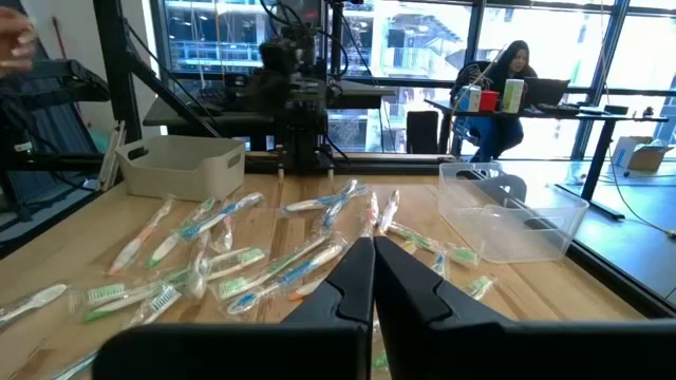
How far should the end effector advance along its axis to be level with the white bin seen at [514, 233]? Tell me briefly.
The white bin seen at [514, 233]: 11.3 inches.

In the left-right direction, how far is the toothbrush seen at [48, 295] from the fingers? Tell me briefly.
12.3 inches left, more or less.

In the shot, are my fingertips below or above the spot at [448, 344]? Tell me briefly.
In the shot, the fingertips are above the spot at [448, 344].

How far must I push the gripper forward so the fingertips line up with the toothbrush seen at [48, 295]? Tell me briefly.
Roughly 7.4 inches.

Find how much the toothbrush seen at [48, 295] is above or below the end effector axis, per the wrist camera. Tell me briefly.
Offset is 6.5 inches down.

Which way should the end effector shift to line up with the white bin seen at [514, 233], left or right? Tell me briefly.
Right, as far as I can tell.

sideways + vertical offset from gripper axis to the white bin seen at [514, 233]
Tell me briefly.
The gripper should go 8.0 inches right and 5.8 inches down.

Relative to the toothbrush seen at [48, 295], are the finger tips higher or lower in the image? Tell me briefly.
The finger tips are higher in the image.

